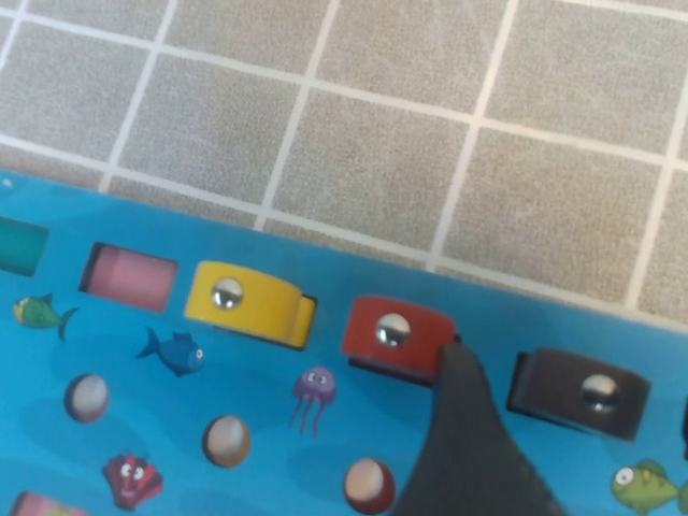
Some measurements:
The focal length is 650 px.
Operator: How far back from the lens is point [384, 125]?
Robot: 17.6 centimetres
Operator: Any idea how far point [384, 125] is from point [407, 167]?
Robot: 1.4 centimetres
Operator: Distance of point [238, 197] from the lens?
Robot: 17.9 centimetres
